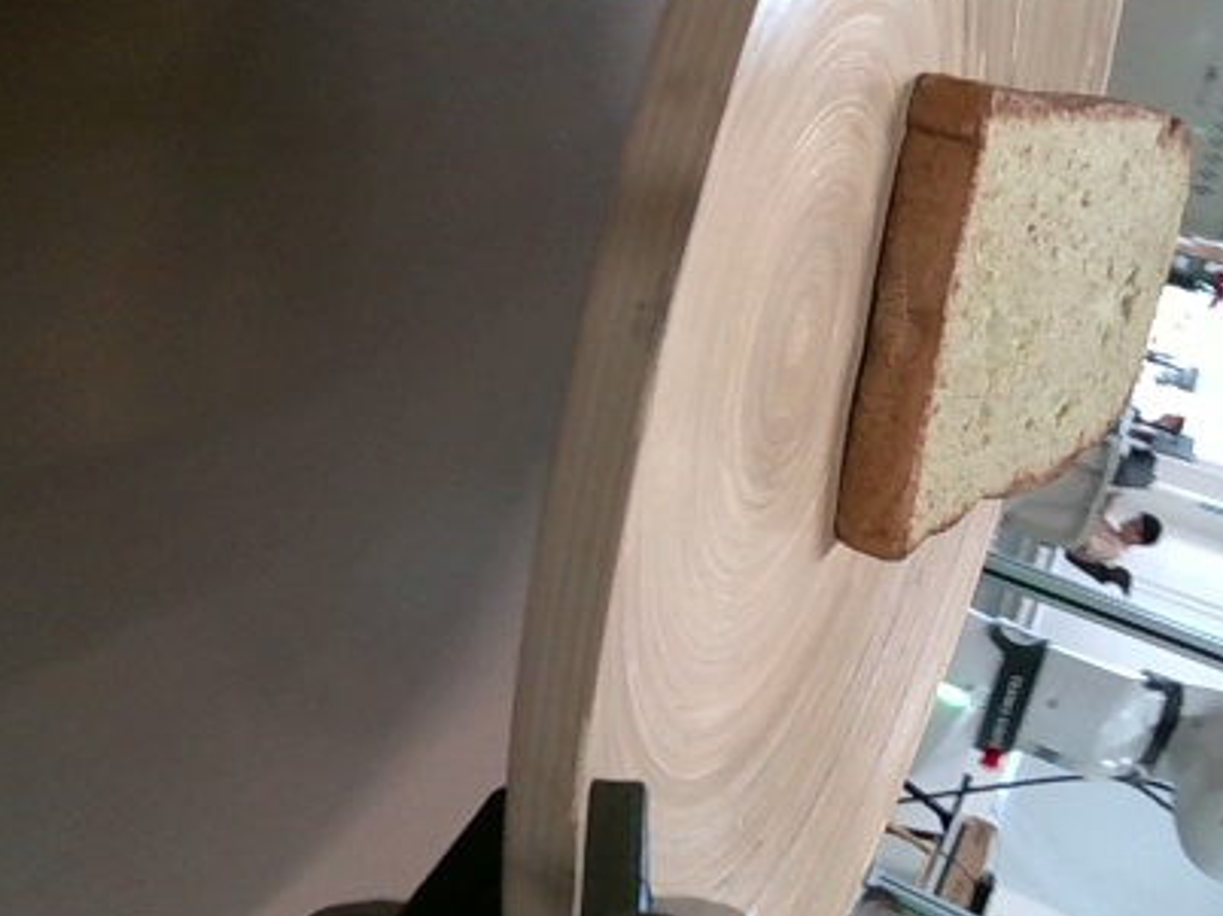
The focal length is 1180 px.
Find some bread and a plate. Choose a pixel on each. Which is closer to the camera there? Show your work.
Bread: at (1020, 345), depth ≈ 26.3 cm
Plate: at (865, 211), depth ≈ 21.8 cm
Comparison: 21.8 < 26.3
Answer: plate
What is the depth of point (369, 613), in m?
0.31
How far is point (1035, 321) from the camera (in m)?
0.27
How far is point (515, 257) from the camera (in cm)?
31.5
